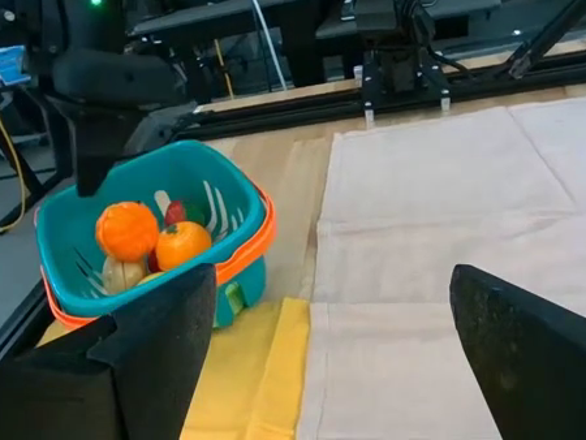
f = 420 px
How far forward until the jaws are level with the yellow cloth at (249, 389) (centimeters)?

around 13.6 cm

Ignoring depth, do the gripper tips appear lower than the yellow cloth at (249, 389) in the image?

no

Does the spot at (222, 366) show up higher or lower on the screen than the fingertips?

lower

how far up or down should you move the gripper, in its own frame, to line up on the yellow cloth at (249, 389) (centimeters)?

down 16.2 cm

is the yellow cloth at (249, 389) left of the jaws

yes

